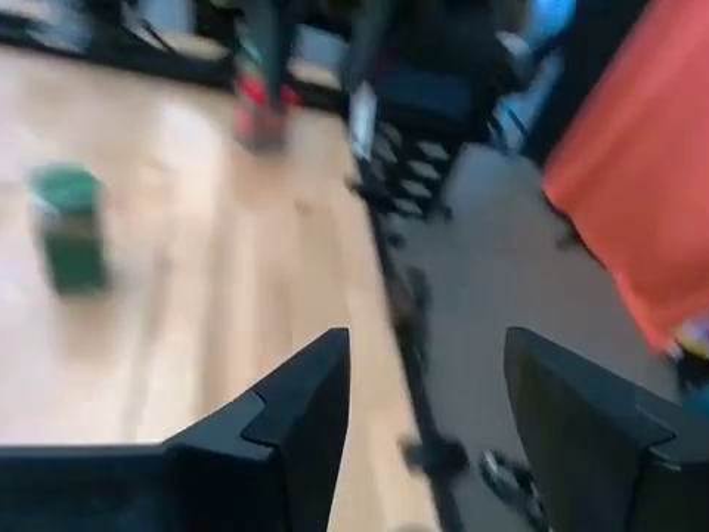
Query: How much more depth does the point at (656, 192) have than the point at (254, 183)? Tell me briefly.
Result: It's 132.2 centimetres deeper.
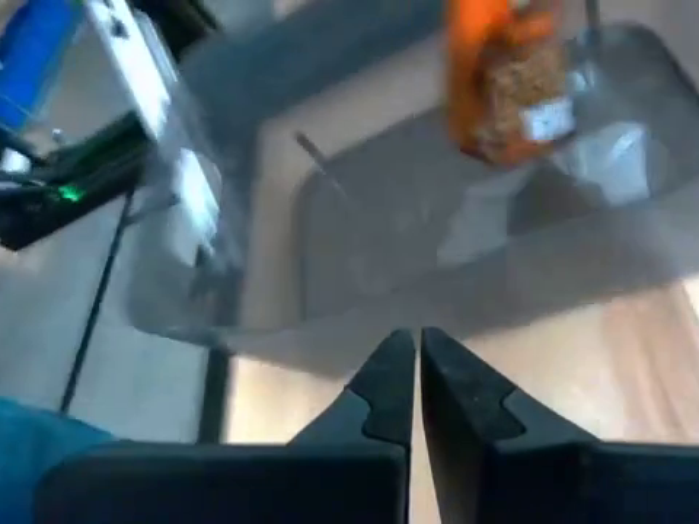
Query: How much more depth does the point at (109, 214) have than the point at (305, 236)? Tell me briefly.
Result: It's 197.6 centimetres deeper.
